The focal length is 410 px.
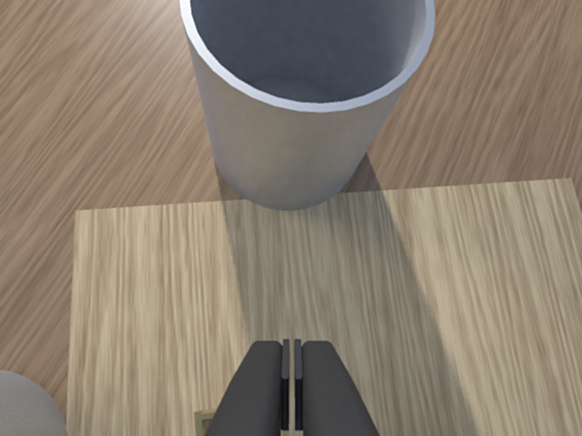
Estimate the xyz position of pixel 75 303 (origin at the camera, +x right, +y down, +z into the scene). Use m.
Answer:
(-0.106, 0.042, 0.204)

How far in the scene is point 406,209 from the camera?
23.2cm

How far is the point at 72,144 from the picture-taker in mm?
226

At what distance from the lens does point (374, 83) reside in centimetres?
19.8

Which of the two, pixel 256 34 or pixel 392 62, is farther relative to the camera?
pixel 256 34

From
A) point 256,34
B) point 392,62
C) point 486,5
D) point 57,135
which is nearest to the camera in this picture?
point 392,62

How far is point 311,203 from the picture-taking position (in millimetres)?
221

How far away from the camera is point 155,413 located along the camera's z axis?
0.635 feet

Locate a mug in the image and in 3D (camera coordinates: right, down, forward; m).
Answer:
(300, 67), at (0.005, -0.086, 0.235)

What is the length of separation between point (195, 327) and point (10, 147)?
0.139 meters

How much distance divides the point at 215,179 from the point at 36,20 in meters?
0.146

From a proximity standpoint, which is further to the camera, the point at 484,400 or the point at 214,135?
the point at 484,400

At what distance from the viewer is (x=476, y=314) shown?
0.720 ft

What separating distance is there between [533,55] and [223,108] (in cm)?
23.0

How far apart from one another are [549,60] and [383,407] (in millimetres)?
241

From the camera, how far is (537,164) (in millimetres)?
248

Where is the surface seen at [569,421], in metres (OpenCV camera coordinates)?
(0.141, 0.103, 0.209)

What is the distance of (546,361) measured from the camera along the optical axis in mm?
216
